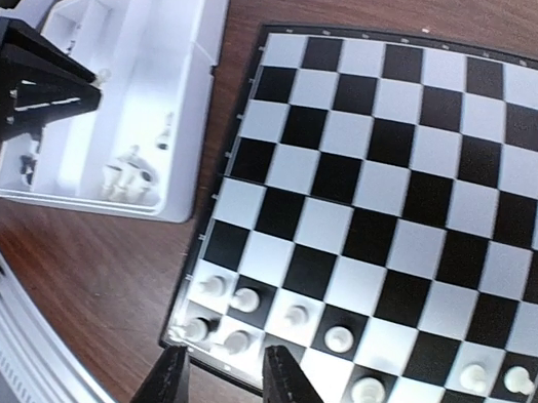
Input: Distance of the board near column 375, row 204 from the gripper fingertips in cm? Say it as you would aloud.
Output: fifteen centimetres
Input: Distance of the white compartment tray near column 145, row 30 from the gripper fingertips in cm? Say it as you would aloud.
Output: thirty-six centimetres
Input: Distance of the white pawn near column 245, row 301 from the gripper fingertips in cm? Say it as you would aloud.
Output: thirteen centimetres
